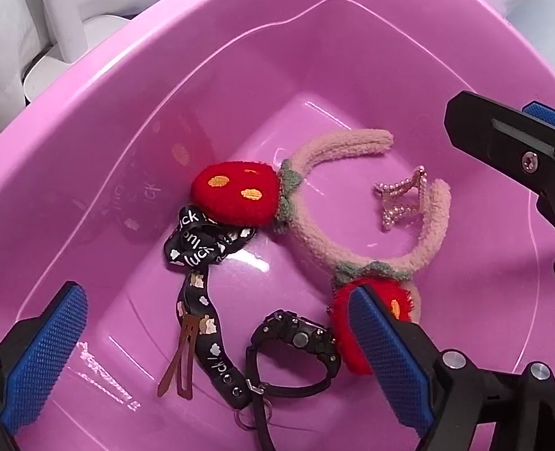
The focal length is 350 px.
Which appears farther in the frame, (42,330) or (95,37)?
(95,37)

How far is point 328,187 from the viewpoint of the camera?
0.312 m

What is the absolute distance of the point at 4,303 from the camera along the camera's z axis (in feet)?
0.354

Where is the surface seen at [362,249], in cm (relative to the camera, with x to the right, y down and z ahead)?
(7.6, 2.2, 30.5)

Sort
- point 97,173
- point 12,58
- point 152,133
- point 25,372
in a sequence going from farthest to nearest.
1. point 12,58
2. point 152,133
3. point 97,173
4. point 25,372

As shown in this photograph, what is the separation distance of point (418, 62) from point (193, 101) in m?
0.190

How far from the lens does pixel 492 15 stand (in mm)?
178

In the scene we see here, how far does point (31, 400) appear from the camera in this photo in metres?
0.063

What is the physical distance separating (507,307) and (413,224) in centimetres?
14.5

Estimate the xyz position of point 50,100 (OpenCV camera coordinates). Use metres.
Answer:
(-0.072, -0.039, 0.089)

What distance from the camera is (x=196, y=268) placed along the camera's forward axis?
0.253 meters

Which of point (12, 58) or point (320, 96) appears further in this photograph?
point (320, 96)

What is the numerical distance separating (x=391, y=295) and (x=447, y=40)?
189mm

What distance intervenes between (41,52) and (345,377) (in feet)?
1.381

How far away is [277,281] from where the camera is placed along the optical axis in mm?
279

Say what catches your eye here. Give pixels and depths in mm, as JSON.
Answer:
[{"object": "fuzzy strawberry headband", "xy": [313, 243], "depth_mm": 245}, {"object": "black printed ribbon", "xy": [199, 265], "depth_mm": 250}, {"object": "brown hair clip", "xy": [182, 364], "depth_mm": 244}, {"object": "little pearl star clip", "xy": [402, 197], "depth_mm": 310}, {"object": "black watch", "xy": [289, 341], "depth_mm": 219}, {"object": "pink tub", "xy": [3, 174], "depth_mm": 79}]

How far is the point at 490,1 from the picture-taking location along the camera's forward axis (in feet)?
0.582

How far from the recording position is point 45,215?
10.9cm
